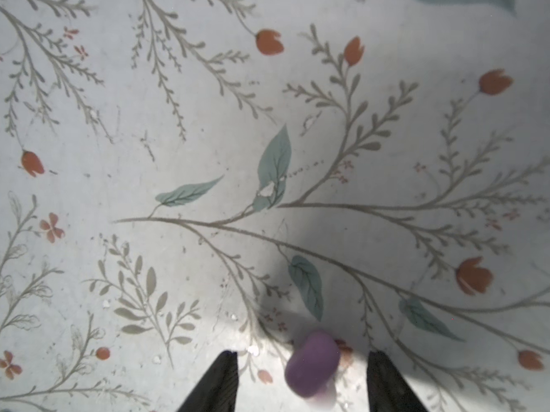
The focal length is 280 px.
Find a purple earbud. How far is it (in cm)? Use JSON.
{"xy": [311, 370], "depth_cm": 9.2}
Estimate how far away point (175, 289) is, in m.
0.112
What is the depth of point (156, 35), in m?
0.098
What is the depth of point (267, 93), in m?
0.094
